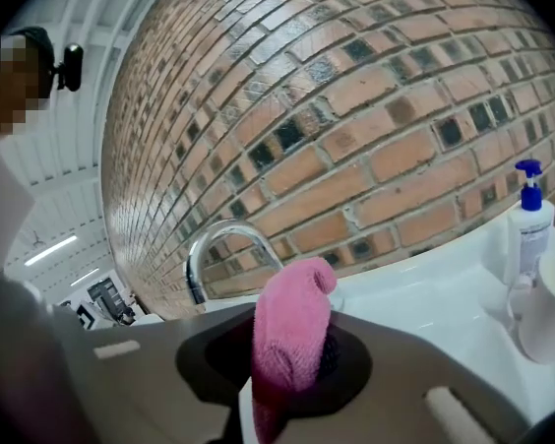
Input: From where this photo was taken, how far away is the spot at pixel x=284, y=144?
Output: 0.247 meters
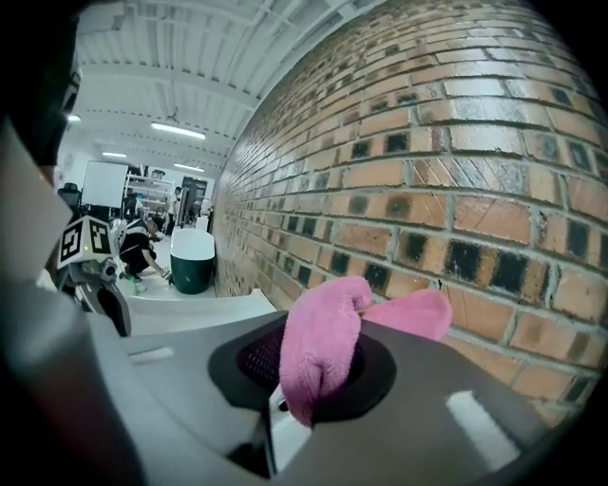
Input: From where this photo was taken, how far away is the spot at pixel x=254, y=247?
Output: 0.660 meters
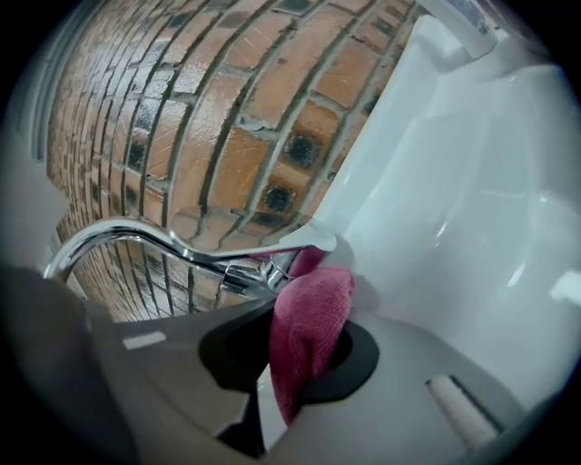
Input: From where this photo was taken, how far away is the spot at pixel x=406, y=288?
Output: 0.080 meters
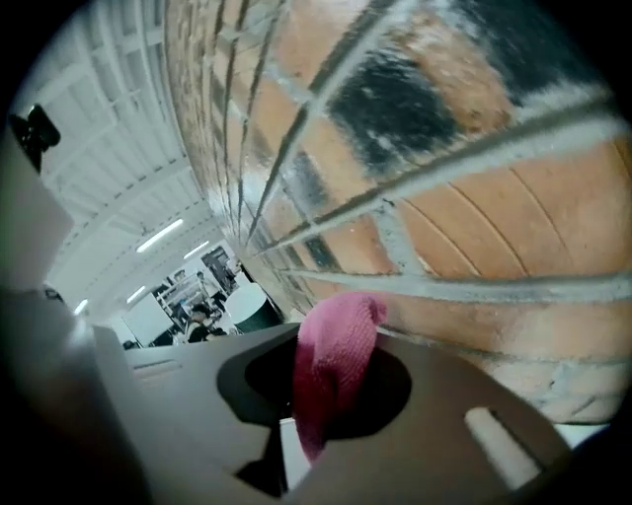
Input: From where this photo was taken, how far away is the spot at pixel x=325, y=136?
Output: 0.070 meters
